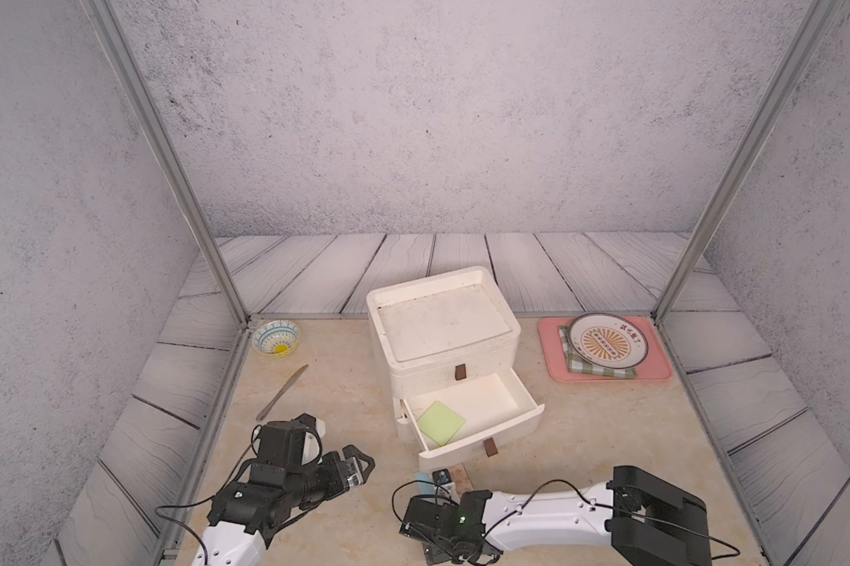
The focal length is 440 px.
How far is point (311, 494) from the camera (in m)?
0.671
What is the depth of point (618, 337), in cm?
116.8
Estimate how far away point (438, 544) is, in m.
0.644
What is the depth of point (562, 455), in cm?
96.3
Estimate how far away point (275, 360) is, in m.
1.132
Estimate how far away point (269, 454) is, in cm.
60.1
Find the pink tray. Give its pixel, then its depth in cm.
(656, 365), 111.2 cm
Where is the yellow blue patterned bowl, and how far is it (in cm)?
(275, 338), 117.0 cm
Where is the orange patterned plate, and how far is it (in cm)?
(611, 340), 116.0 cm
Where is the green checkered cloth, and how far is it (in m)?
(575, 364), 1.104 m
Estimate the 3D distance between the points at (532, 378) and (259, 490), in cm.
72.4
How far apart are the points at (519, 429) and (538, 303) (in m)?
0.513
